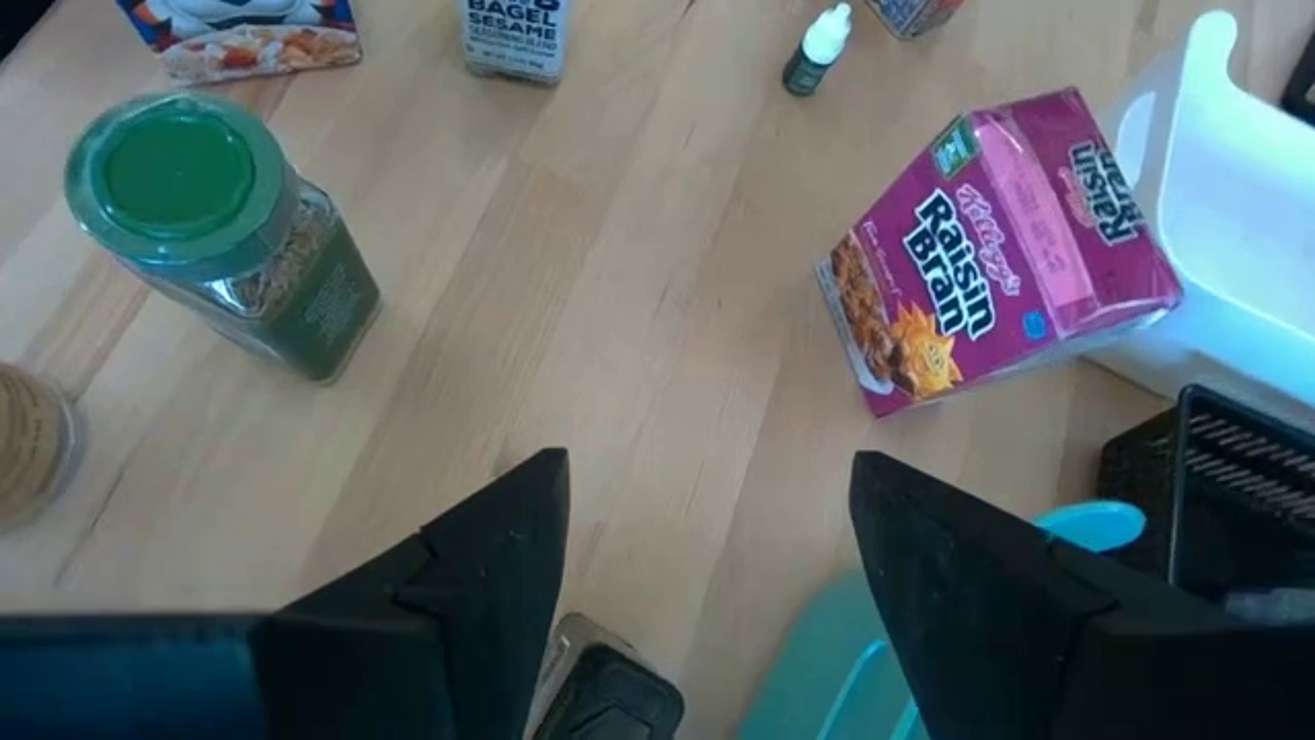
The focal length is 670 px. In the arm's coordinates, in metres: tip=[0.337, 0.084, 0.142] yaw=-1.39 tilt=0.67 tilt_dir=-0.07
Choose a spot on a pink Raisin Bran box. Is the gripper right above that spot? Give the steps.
Pink Raisin Bran box: pixel (1007, 247)
Where the gripper would land: (604, 530)
Offset right in the image ≈ 0.097 m
Offset up in the image ≈ 0.072 m
Image right, in the arm's axes = (cos(yaw), sin(yaw)) = (cos(-1.39), sin(-1.39)) = (0.180, -0.984)
Image up, in the arm's axes = (-sin(yaw), cos(yaw)) = (0.984, 0.180)
Move = offset right × image right + offset up × image up = 0.097 × (0.180, -0.984) + 0.072 × (0.984, 0.180) = (0.088, -0.082) m
Target = tip + move = (0.337, 0.084) + (0.088, -0.082) = (0.425, 0.002) m
Distance to move = √(0.088² + (-0.082)²) = 0.120 m
Lined up (within 0.02 m)? 0.120 ≥ 0.02, so no
